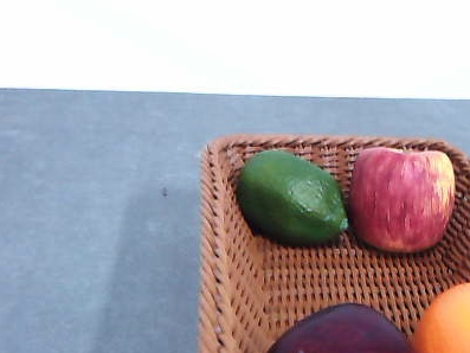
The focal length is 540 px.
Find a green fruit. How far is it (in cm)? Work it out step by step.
Location: (289, 197)
Edges: (240, 175), (346, 227)
Size in pixels = √((346 - 240)² + (227 - 175)²) = 118 px
True size ≈ 8.0 cm
Depth = focal length × true size / size in pixels = 540 × 8.0 / 118 = 36.6 cm
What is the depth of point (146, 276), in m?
0.354
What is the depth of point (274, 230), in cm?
36.5
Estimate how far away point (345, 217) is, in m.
0.359
